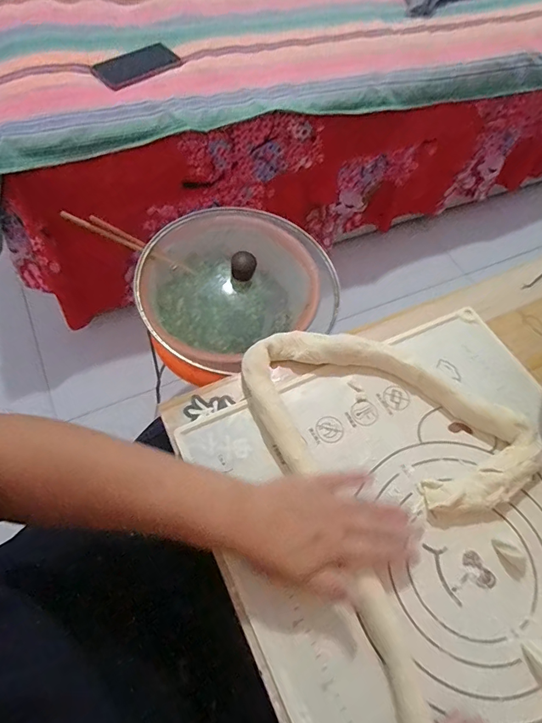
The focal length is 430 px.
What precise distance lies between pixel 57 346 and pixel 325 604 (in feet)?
3.466

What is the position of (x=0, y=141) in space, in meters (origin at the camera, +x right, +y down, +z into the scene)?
(-0.445, -0.362, 0.703)

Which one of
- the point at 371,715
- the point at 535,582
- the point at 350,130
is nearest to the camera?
the point at 371,715

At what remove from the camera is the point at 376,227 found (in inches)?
51.40

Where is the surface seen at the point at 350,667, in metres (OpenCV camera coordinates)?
(0.065, 0.250, 0.349)

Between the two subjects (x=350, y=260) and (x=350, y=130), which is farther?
(x=350, y=260)

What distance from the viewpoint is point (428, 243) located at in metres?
1.383

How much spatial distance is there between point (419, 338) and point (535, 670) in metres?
0.334

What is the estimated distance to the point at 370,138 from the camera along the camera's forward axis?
0.992 m

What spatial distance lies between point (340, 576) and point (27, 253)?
3.008 ft

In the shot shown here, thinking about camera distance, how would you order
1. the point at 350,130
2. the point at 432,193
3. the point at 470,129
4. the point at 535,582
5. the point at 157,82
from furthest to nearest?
the point at 432,193 → the point at 470,129 → the point at 350,130 → the point at 157,82 → the point at 535,582

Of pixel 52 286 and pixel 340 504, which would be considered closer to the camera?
pixel 340 504

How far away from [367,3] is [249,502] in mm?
1228

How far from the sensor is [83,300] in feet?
3.314

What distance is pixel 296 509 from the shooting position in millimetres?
350

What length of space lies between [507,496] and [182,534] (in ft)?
1.006

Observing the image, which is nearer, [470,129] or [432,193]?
[470,129]

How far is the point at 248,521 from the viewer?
336 millimetres

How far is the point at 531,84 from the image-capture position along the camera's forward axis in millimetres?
1071

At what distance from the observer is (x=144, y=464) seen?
0.325 m

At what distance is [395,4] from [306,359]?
3.472 feet

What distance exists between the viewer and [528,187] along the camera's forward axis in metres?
1.475

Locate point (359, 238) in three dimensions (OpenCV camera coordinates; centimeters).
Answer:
(27.1, -37.6, 131.0)
